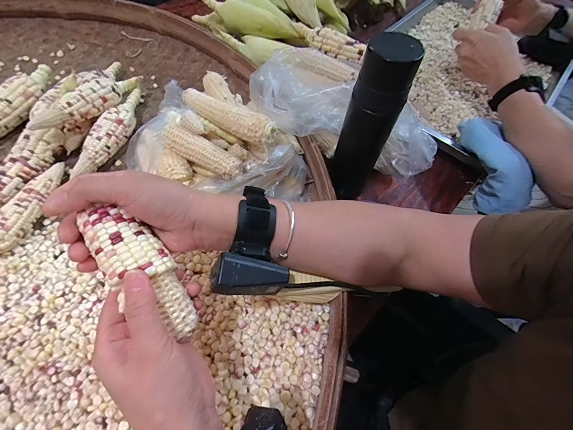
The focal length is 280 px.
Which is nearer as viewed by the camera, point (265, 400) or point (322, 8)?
point (265, 400)

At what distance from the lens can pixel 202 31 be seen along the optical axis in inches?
21.75

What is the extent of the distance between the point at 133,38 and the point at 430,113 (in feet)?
2.262

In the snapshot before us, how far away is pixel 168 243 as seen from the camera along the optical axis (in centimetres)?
25.2

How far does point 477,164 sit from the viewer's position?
1.683 feet

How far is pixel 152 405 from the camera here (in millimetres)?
183

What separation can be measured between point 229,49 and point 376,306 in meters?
0.527

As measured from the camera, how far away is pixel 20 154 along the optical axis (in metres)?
0.429

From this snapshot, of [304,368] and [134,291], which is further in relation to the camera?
[304,368]

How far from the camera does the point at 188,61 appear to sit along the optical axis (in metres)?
0.614

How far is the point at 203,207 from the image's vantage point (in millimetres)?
246

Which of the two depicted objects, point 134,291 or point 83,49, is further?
point 83,49

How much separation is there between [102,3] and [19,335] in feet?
2.189

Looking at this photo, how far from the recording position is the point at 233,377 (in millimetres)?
319

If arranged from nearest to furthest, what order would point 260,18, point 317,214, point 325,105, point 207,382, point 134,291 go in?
1. point 134,291
2. point 207,382
3. point 317,214
4. point 325,105
5. point 260,18

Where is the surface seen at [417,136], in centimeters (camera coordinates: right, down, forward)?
(17.7, -10.6, 37.8)

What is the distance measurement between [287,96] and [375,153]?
0.510ft

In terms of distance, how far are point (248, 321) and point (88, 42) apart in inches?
28.33

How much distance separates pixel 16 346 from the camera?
32.7 centimetres

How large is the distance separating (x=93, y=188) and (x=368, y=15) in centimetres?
87.0

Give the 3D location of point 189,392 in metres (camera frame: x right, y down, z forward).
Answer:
(-0.068, 0.126, 0.197)

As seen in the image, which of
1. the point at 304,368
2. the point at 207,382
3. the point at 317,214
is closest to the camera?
the point at 207,382

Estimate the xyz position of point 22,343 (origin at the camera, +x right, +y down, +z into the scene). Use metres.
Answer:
(-0.311, 0.151, 0.328)
